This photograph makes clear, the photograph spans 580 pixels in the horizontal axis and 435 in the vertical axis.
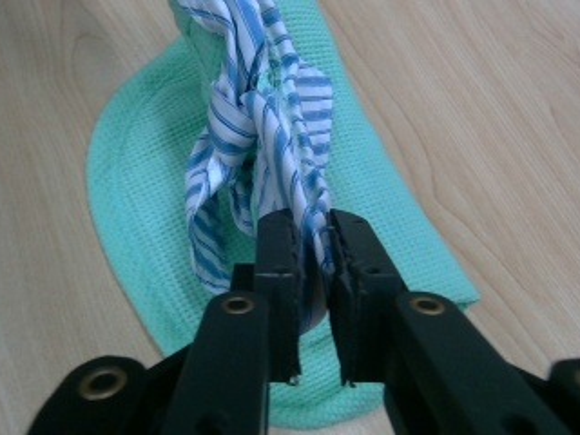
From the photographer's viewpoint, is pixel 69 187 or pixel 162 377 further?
pixel 69 187

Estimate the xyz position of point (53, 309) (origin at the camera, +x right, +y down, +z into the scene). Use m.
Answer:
(-0.086, 0.033, 0.140)

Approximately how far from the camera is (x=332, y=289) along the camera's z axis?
0.09 metres

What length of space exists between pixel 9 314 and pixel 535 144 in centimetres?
26.5

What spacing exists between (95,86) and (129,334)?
114 mm

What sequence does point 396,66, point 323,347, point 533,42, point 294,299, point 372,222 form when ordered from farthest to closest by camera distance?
point 533,42, point 396,66, point 372,222, point 323,347, point 294,299

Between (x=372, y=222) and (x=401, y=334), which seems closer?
(x=401, y=334)

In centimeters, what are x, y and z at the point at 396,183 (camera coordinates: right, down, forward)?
(4.6, -1.4, 17.1)

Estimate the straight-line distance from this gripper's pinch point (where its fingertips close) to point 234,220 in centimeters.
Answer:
4.1

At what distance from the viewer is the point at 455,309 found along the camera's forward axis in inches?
2.71

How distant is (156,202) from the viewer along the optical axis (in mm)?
160

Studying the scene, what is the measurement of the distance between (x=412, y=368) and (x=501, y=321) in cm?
14.0

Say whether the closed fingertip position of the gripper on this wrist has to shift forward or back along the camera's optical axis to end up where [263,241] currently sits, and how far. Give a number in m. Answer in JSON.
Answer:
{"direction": "back", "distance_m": 0.029}

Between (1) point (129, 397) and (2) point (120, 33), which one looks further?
(2) point (120, 33)

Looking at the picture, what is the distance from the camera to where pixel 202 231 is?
0.434ft

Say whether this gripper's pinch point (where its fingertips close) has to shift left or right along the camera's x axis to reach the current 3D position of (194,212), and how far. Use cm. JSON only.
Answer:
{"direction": "left", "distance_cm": 3.4}

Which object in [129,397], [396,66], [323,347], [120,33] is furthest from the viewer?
[396,66]

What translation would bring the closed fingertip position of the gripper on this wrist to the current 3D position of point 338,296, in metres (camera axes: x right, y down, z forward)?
(0.005, 0.010, -0.031)

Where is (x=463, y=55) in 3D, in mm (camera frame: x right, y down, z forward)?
(105, -98, 241)

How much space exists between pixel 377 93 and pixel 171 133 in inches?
4.38

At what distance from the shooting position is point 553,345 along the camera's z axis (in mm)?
180

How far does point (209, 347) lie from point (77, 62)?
6.94 inches

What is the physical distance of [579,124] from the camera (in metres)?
0.24

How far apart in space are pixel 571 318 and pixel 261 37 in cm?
18.7

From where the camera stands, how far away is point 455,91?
0.23 metres

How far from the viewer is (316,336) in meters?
0.14

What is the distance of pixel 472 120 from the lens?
22.1 centimetres
